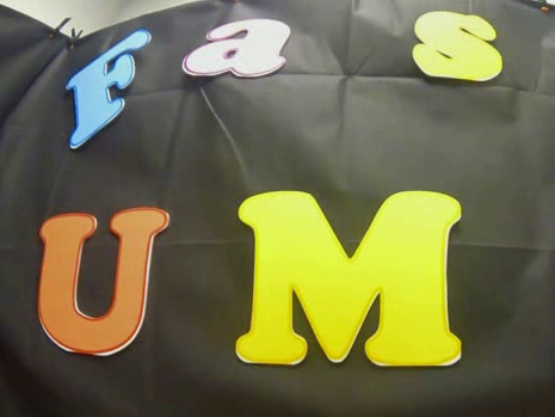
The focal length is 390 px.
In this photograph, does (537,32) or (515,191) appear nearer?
(515,191)

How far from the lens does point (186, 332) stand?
642 mm

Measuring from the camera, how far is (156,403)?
24.58 inches

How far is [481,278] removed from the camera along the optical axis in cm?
58.9

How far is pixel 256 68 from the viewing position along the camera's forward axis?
0.851 metres

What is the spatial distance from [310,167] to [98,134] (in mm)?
503

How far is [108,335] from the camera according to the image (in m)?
0.660

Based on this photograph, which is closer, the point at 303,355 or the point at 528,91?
the point at 303,355

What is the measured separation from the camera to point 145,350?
651mm

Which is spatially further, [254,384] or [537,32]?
[537,32]

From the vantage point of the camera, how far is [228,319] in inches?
25.46

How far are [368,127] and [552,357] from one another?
61.4 cm

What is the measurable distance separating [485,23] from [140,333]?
1.147 meters

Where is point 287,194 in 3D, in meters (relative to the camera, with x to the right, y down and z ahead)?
(0.017, -0.030, 0.709)

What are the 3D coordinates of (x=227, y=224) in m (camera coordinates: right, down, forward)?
(-0.093, 0.029, 0.712)

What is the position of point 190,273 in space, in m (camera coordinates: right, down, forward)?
(-0.161, 0.124, 0.684)

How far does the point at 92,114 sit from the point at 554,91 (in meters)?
1.080

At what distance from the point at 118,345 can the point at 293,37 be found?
33.43 inches

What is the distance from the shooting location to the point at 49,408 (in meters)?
0.676

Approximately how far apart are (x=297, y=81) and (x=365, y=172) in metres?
0.294

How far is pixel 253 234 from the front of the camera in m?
0.696
